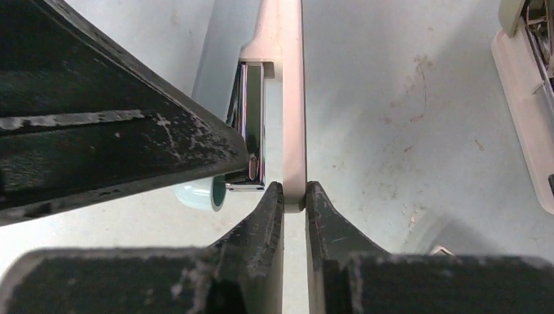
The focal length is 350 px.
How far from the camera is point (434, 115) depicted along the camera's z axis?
0.192m

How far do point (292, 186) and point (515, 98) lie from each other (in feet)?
0.435

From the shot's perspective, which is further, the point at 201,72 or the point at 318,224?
the point at 201,72

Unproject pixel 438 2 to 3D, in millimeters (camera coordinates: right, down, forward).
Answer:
(99, -94, 206)

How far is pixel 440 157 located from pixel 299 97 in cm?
9.7

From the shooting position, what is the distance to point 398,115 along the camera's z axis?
0.196 metres

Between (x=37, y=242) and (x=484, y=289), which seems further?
(x=37, y=242)

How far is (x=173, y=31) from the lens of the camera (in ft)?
0.802

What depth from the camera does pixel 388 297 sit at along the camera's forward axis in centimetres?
3.1

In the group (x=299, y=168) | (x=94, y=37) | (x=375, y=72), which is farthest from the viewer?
(x=375, y=72)

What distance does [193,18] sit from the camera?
0.244 m

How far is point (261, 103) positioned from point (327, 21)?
10.5 centimetres

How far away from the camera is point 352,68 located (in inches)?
8.23

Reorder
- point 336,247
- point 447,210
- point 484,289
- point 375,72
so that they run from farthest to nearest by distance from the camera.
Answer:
point 375,72 → point 447,210 → point 336,247 → point 484,289

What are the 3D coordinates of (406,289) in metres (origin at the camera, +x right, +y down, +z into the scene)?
(0.012, 0.012, 0.032)

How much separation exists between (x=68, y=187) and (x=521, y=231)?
195 mm

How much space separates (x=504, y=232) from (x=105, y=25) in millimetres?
289

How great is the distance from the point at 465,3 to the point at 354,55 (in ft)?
0.242

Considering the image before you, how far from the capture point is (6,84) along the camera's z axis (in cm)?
9.4

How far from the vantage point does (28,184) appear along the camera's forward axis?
0.093m

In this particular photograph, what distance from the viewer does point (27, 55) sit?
0.317 feet

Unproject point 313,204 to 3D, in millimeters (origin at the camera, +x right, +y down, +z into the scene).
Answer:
(12, 16, 116)

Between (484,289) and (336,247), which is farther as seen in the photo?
(336,247)
